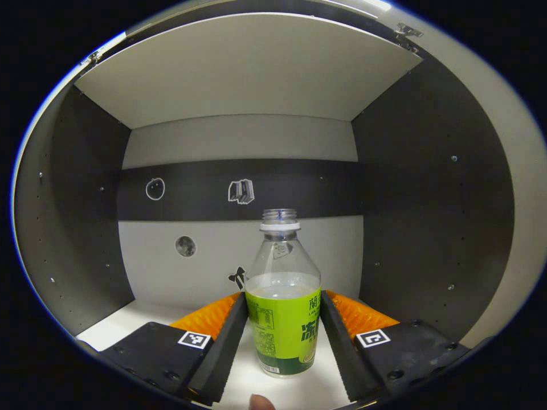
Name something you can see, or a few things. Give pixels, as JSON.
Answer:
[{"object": "clear bottle", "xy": [283, 319]}]

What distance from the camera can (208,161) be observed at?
30.8 cm

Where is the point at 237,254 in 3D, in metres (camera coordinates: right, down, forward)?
(-0.064, 0.098, 0.302)

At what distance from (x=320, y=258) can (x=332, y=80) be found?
1.155ft

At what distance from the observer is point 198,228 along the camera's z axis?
29.9cm

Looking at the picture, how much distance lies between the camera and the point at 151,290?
0.916ft

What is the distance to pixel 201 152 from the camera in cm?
30.8

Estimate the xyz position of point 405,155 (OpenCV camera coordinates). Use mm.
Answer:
(185, -80, 199)

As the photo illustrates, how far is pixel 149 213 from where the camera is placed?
0.290 meters

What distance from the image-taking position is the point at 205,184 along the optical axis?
305 mm

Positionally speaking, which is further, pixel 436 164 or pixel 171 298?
pixel 171 298

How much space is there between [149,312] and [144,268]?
114 mm

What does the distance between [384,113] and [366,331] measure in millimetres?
328

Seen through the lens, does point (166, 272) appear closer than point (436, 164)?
No

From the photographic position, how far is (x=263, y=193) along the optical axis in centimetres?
31.3

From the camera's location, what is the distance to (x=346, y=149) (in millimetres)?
335

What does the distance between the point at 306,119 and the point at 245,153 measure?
152mm

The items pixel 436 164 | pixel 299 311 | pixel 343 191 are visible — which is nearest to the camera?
pixel 299 311
